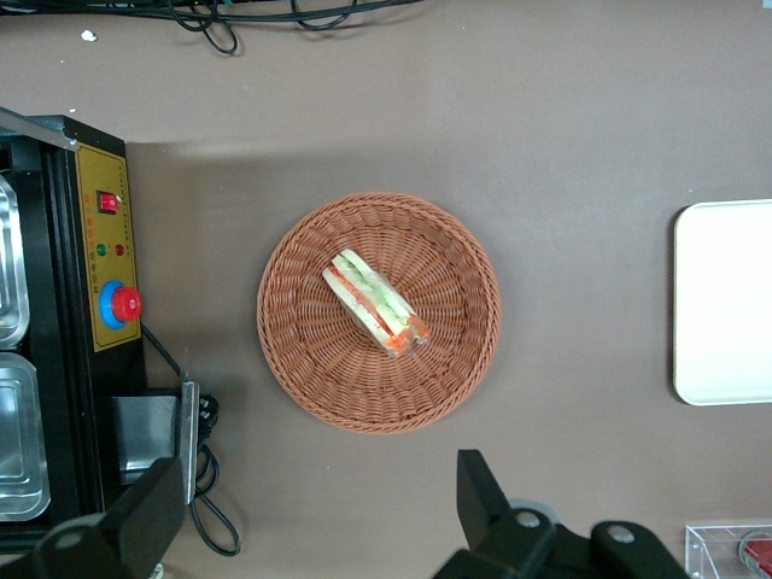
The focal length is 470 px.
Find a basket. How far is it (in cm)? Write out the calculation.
Pixel: (328, 364)
Endpoints: (257, 313), (499, 313)
Size in pixels = 499 − 257 = 242 px
Real size ≈ 29.2 cm
Depth = focal length × real size / size in pixels = 470 × 29.2 / 242 = 56.7 cm
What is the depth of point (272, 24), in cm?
58.8
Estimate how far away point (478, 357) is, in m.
0.569
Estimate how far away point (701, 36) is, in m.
0.582
